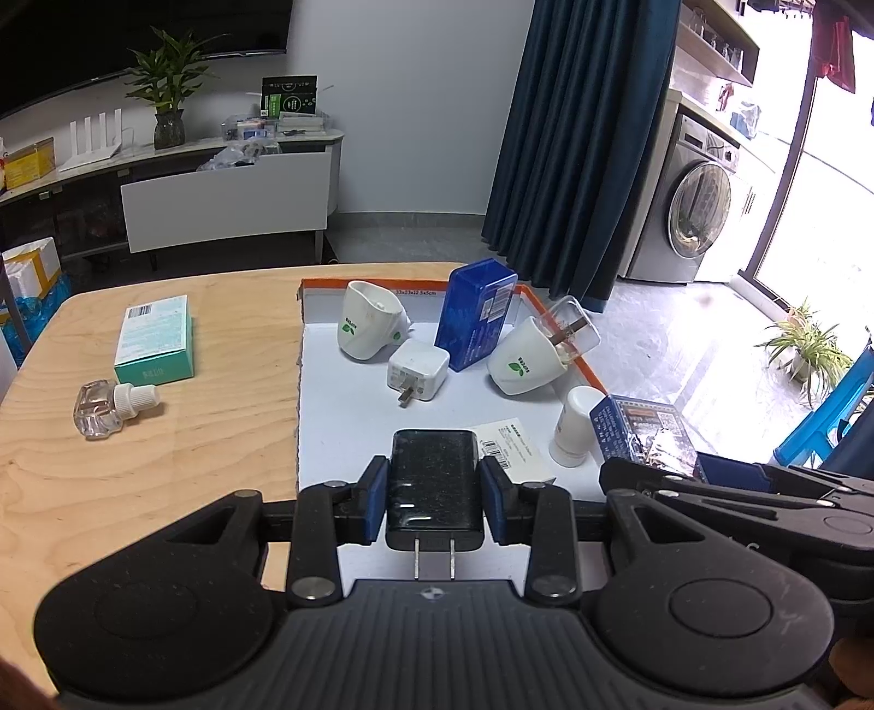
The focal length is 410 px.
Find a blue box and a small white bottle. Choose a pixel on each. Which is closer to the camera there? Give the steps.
Blue box: at (480, 289), depth ≈ 31.1 cm
Small white bottle: at (574, 437), depth ≈ 27.4 cm
Depths: 27.4 < 31.1
Closer: small white bottle
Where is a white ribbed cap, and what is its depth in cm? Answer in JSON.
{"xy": [131, 400], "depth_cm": 24.9}
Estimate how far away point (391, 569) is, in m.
0.21
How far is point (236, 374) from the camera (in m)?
0.32
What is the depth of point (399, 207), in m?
1.64
